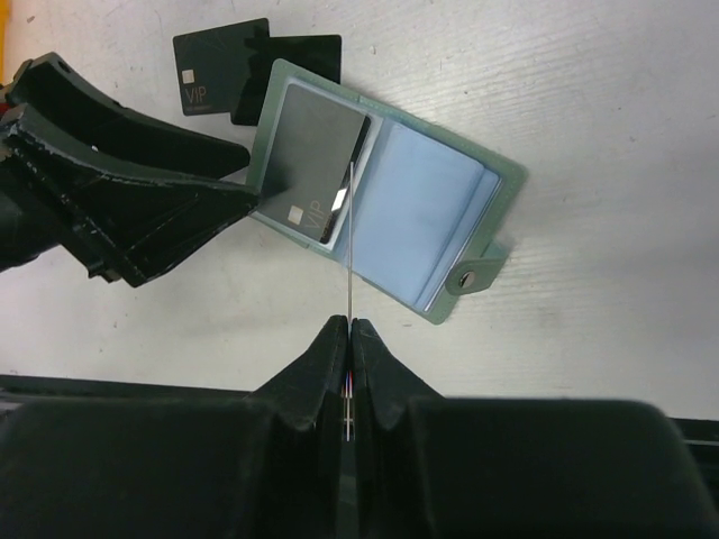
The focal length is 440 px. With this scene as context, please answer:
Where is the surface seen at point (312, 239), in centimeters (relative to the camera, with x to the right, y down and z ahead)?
(-2.8, -1.8, 28.5)

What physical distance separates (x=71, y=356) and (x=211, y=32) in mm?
408

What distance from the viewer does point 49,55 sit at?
9.11 inches

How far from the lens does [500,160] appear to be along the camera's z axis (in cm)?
22.7

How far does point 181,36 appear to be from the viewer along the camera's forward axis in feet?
0.996

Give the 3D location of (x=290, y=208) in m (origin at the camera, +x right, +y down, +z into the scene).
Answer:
(-0.042, -0.038, 0.280)

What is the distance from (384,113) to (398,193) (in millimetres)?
45

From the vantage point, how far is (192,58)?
30.5 centimetres

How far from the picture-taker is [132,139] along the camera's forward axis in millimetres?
260

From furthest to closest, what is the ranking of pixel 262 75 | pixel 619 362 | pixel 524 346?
1. pixel 262 75
2. pixel 524 346
3. pixel 619 362

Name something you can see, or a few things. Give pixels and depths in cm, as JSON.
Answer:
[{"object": "thin black card", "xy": [309, 152], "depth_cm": 26.2}]

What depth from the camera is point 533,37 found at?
0.683 ft

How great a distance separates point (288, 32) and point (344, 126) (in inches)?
2.88

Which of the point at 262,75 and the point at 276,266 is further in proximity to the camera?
the point at 276,266

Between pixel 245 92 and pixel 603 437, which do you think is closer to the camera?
pixel 603 437

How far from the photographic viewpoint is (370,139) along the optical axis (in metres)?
0.249

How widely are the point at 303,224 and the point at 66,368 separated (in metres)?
0.415

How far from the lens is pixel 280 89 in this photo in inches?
10.12
